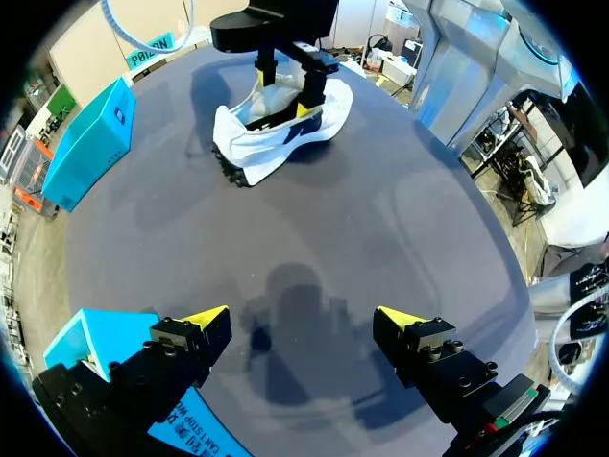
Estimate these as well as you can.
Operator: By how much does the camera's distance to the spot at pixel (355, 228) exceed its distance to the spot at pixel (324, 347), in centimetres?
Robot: The front-to-back separation from the spot at pixel (324, 347) back to the spot at pixel (355, 228) is 5.5 centimetres.
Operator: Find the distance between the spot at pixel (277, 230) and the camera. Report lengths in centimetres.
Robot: From the viewpoint of this photo, the spot at pixel (277, 230) is 27.6 centimetres away.
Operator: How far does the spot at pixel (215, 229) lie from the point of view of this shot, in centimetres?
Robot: The estimated depth of the spot at pixel (215, 229) from the camera is 27.4 centimetres.
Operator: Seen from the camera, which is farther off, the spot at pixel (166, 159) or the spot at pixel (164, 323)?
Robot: From the camera's viewpoint, the farther of the spot at pixel (166, 159) and the spot at pixel (164, 323) is the spot at pixel (166, 159).
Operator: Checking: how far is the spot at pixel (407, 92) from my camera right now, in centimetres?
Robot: The camera is separated from the spot at pixel (407, 92) by 168.5 centimetres.
